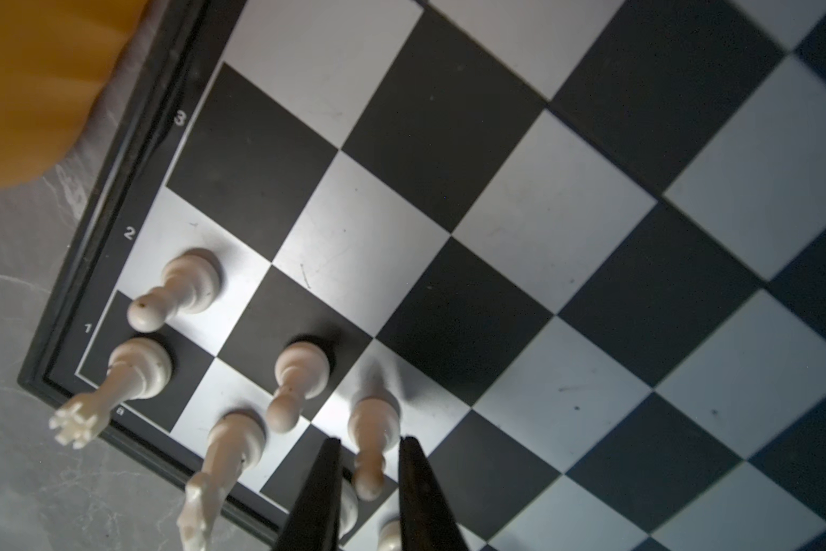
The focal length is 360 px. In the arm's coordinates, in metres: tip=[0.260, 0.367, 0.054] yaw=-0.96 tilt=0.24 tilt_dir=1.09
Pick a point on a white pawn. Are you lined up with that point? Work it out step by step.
White pawn: at (373, 422)
Spot straight below the gripper: (365, 456)
Gap right in the picture ~ 0.001 m
Gap up in the picture ~ 0.003 m
Picture right, in the arm's axes = (cos(yaw), sin(yaw)) = (cos(-0.96), sin(-0.96)) = (0.574, -0.819)
Picture up, in the arm's axes = (-sin(yaw), cos(yaw)) = (0.819, 0.574)
Move = gap right * picture right + gap up * picture up = 0.001 * (0.574, -0.819) + 0.003 * (0.819, 0.574) = (0.003, 0.001) m
Target = tip + move = (0.260, 0.367) + (0.003, 0.001) = (0.263, 0.368) m
Length of the move = sqrt(0.003**2 + 0.001**2) = 0.003 m
Lined up (within 0.02 m)? 0.003 < 0.02, so yes
